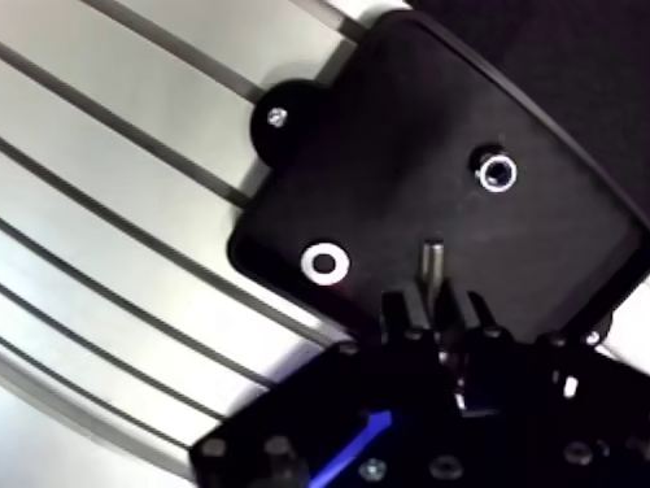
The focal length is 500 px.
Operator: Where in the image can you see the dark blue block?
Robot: There isn't a dark blue block in this view.
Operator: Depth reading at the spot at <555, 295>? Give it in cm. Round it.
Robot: about 26 cm
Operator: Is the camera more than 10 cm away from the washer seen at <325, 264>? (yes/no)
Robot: yes
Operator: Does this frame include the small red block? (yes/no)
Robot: no
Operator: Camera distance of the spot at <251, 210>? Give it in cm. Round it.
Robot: about 23 cm
